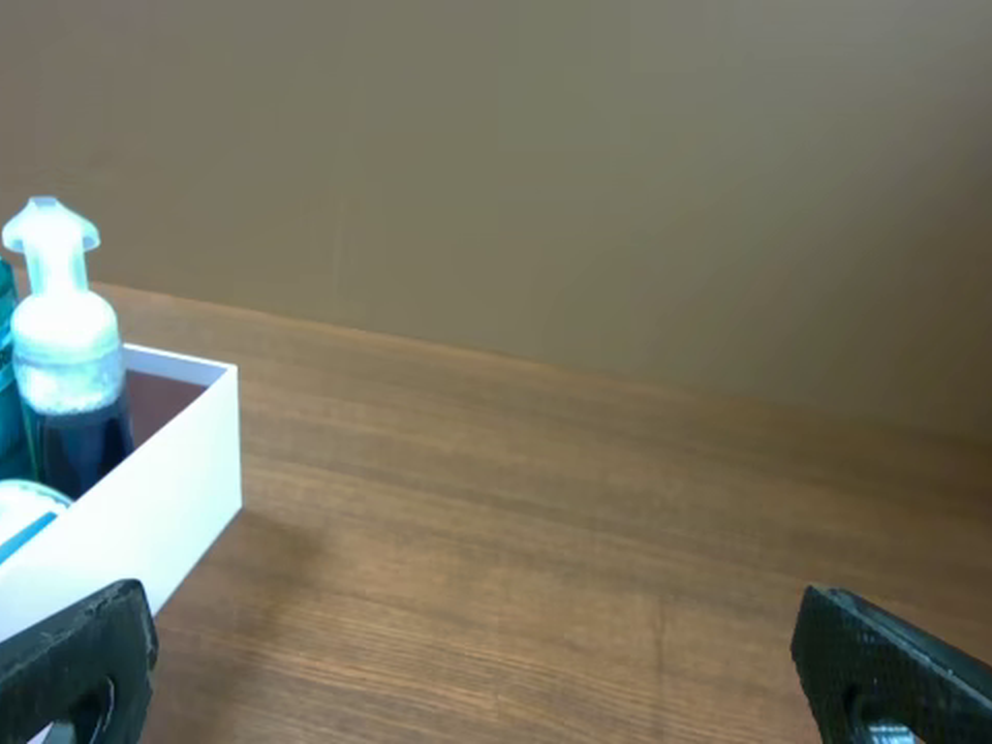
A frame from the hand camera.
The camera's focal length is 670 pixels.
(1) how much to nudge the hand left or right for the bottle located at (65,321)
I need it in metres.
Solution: 0.191 metres left, more or less.
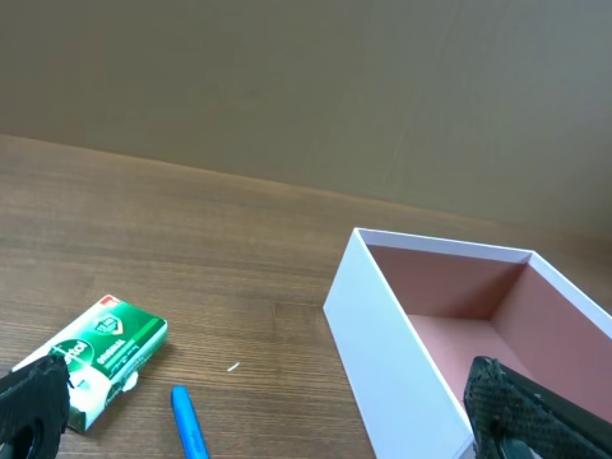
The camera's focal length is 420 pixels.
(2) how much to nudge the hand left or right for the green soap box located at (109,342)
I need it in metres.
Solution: 0.105 metres left, more or less.
